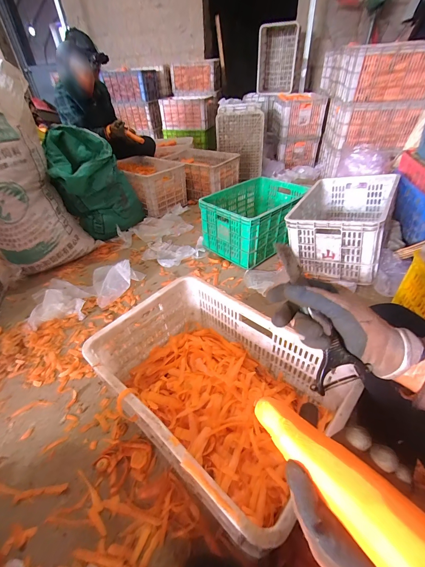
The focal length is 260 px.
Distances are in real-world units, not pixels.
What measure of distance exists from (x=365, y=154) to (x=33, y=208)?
1630mm

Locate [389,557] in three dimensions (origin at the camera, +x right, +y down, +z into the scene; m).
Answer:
(0.136, 0.210, 0.198)

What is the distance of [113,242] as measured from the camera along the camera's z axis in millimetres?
1472

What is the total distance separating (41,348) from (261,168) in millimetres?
1975

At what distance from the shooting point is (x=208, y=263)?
4.183 feet

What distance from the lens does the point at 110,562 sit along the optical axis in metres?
0.516

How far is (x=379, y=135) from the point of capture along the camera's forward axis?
165.1 cm

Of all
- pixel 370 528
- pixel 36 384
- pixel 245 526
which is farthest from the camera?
pixel 36 384

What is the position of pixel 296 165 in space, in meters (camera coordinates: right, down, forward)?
(0.718, -1.009, 2.212)

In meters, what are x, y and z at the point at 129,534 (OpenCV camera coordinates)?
(-0.178, 0.539, 0.554)

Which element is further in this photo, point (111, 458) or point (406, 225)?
point (406, 225)

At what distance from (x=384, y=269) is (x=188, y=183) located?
4.407ft

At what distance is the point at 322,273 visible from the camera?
43.04 inches

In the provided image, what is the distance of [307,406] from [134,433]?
58.7 centimetres

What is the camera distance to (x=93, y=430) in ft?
2.331

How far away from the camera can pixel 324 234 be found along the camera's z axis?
3.222 feet

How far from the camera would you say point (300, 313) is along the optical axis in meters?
0.315

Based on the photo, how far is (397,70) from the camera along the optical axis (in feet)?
4.899

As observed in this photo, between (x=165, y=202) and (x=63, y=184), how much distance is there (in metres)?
0.630

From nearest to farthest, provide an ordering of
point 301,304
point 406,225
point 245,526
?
point 301,304 → point 245,526 → point 406,225

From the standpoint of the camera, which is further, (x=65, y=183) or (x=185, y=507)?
(x=65, y=183)

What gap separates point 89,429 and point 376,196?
1.501 m

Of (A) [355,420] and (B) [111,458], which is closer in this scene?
(A) [355,420]
